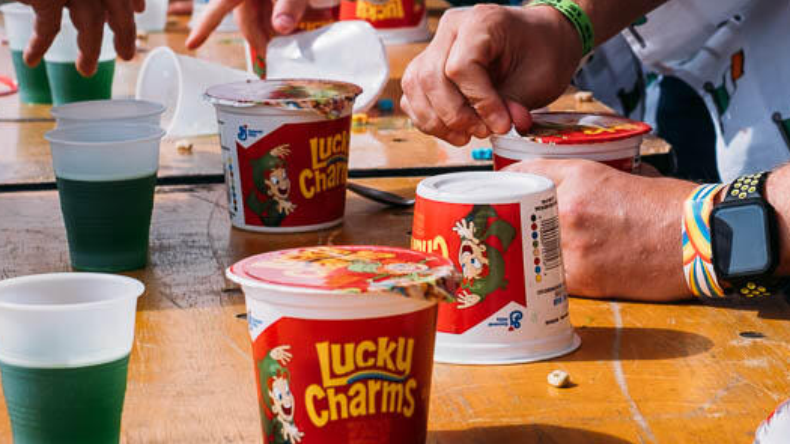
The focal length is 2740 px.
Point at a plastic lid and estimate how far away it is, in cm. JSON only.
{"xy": [351, 270], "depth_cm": 128.0}
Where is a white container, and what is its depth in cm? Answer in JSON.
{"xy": [495, 267], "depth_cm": 142.0}
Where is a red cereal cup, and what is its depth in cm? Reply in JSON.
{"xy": [342, 351], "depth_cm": 126.7}
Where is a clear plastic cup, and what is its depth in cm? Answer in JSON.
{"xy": [62, 367], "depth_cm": 125.9}
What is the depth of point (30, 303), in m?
1.307
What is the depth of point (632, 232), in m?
1.534
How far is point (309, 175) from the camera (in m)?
1.674
